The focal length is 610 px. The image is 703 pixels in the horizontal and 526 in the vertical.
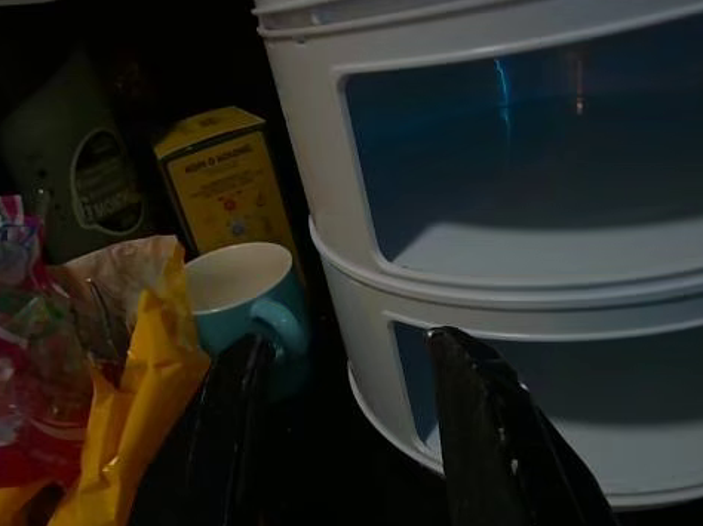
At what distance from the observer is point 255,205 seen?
0.482m

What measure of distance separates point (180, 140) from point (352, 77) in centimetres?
28.2

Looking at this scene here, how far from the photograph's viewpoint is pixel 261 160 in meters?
0.474

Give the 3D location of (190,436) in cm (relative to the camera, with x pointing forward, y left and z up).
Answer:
(7.8, 2.1, -2.2)

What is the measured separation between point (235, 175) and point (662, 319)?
329 mm

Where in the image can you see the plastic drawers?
(542,185)

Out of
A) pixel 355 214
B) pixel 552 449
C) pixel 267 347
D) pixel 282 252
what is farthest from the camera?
pixel 282 252

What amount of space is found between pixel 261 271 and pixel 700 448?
254mm

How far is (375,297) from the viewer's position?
0.907 feet

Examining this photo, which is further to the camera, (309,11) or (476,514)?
(309,11)

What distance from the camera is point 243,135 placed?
46.4 cm

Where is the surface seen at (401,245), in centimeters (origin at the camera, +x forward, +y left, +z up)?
(28.2, -2.2, 0.9)

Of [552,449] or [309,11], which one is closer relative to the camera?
[552,449]

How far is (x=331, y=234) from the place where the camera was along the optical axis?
0.932 ft

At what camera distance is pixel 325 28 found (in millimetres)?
220

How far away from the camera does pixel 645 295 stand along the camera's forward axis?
0.221 metres

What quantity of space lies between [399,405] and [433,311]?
0.063 m

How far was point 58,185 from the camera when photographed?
0.456 meters
